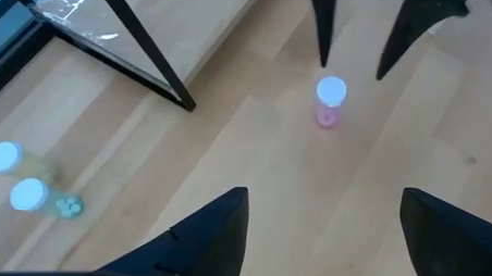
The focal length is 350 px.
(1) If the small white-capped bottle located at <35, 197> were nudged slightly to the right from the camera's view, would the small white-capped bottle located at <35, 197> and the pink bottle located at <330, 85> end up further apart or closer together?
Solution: closer together
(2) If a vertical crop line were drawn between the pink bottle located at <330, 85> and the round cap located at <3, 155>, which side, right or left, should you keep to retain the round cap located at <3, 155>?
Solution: left
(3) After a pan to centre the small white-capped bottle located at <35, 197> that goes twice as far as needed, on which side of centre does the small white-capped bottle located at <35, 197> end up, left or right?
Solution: right
